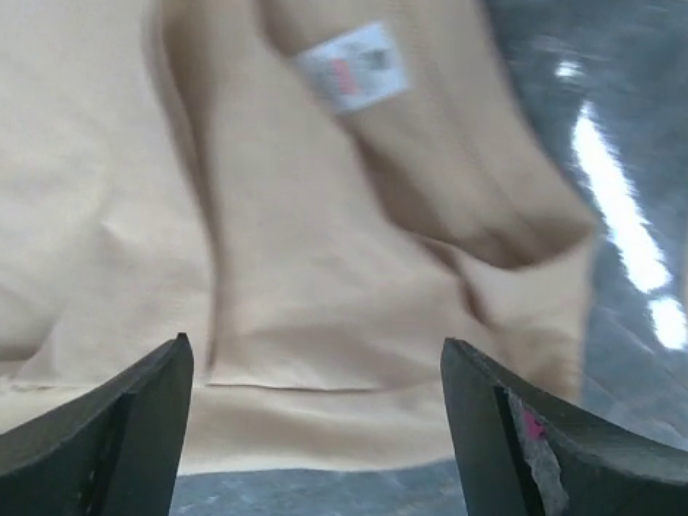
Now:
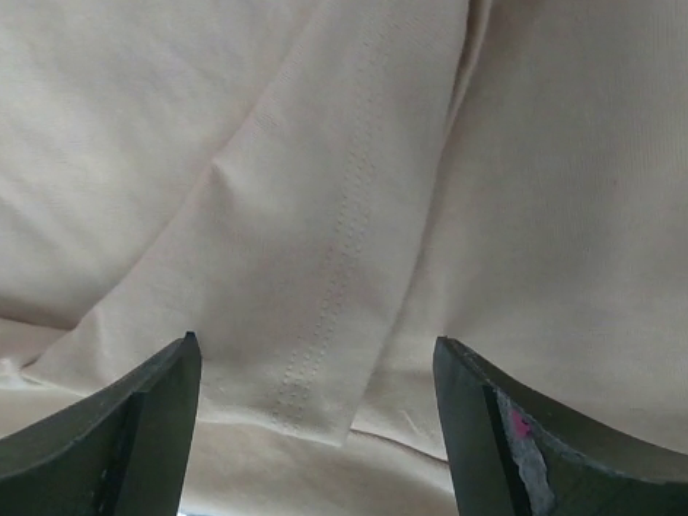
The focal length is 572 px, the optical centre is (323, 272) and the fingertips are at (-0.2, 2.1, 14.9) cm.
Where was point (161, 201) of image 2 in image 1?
[79, 256]
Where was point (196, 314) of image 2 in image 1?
[109, 320]
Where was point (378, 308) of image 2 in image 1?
[202, 290]
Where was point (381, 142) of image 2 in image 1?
[176, 188]
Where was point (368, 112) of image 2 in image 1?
[167, 174]
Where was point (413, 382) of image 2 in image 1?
[255, 343]
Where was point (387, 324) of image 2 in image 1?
[210, 300]
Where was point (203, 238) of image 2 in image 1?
[106, 271]
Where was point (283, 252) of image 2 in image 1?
[143, 267]
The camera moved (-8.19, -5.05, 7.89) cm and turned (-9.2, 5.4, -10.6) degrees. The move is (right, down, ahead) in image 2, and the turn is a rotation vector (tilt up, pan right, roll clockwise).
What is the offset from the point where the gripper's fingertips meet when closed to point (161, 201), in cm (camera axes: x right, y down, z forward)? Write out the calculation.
Same point in image 1: (79, 256)
Lens distortion: small
With the camera's turn undone = (79, 256) rotated by (9.2, -5.4, 10.6) degrees = (22, 107)
Disparity in x = 22 - 161 = -139 px
Pixels from centre = 22 - 323 = -301 px
Depth = (focal length × move right - pixels from centre × move ahead) / disparity = (572 × (-8.19) - (-301) × 7.89) / (-139) = (-4684.68 - (-2374.89)) / (-139) = -2309.79 / (-139) = 16.6 cm
Right of the camera = (x - centre x) × depth / focal length = (161 - 323) × 16.6 / 572 = -4.7 cm
Down from the camera = (y - centre y) × depth / focal length = (201 - 272) × 16.6 / 572 = -2.1 cm
From the fingertips = (right, down, depth) - fingertips = (-4.7, -2.1, 16.6) - (-0.2, 2.1, 14.9) = (-4.5, -4.2, 1.7) cm
Would the fingertips close on that exact spot? no
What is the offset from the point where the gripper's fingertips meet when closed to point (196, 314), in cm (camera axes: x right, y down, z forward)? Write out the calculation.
Same point in image 1: (109, 320)
Lens distortion: small
With the camera's turn undone = (109, 320) rotated by (9.2, -5.4, 10.6) degrees = (47, 181)
Disparity in x = 47 - 196 = -149 px
Pixels from centre = 47 - 323 = -276 px
Depth = (focal length × move right - pixels from centre × move ahead) / disparity = (572 × (-8.19) - (-276) × 7.89) / (-149) = (-4684.68 - (-2177.64)) / (-149) = -2507.04 / (-149) = 16.8 cm
Right of the camera = (x - centre x) × depth / focal length = (196 - 323) × 16.8 / 572 = -3.7 cm
Down from the camera = (y - centre y) × depth / focal length = (314 - 272) × 16.8 / 572 = 1.2 cm
From the fingertips = (right, down, depth) - fingertips = (-3.7, 1.2, 16.8) - (-0.2, 2.1, 14.9) = (-3.5, -0.9, 1.9) cm
Would the fingertips close on that exact spot? no
